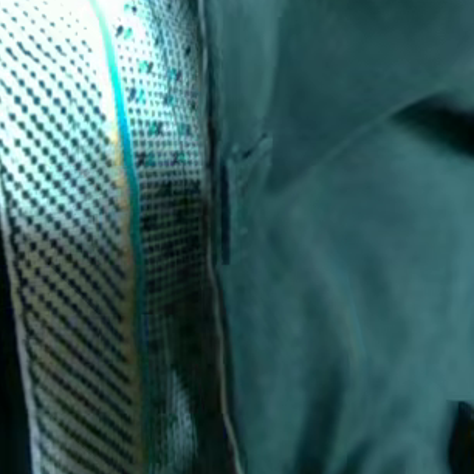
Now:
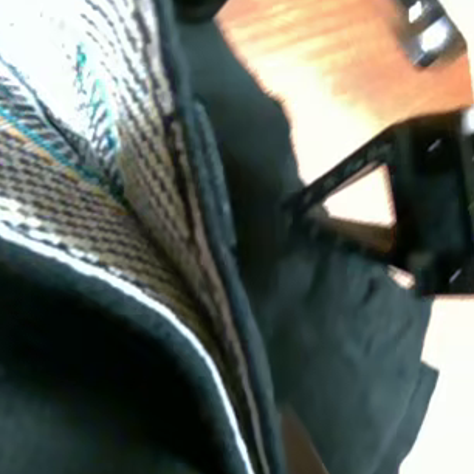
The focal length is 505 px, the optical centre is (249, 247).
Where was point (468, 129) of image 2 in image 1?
out of view
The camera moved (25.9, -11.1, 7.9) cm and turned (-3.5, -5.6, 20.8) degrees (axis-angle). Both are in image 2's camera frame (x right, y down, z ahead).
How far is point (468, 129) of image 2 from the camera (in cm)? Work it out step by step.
In image 1: out of view, so can't triangulate
Estimated depth ≈ 18.2 cm
